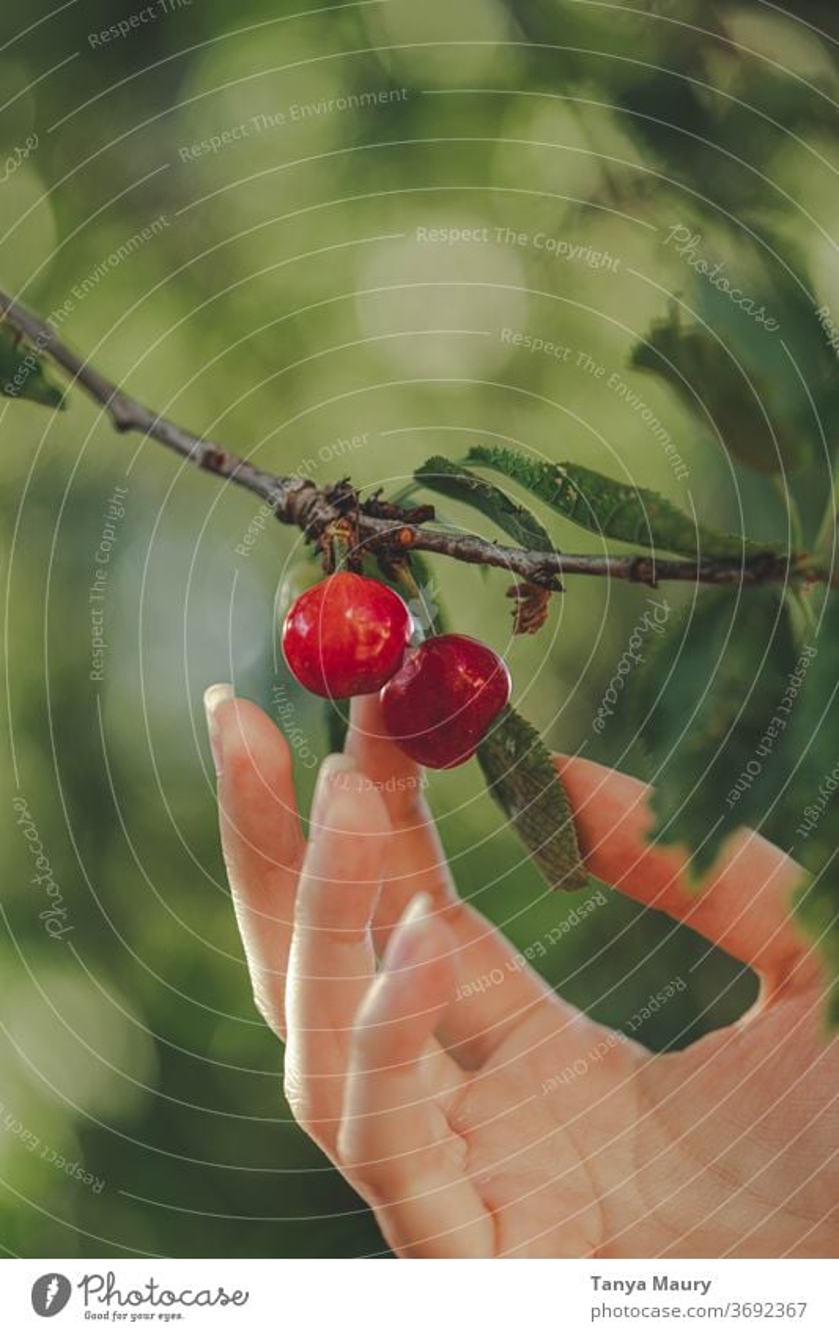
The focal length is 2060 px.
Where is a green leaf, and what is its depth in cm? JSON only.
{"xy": [613, 505], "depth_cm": 32.5}
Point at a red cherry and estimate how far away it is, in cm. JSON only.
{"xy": [444, 699], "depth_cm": 32.3}
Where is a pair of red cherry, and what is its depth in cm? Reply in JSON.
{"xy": [384, 661], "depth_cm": 31.4}
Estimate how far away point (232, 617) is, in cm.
33.7
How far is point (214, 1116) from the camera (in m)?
0.35
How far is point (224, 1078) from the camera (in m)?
0.35
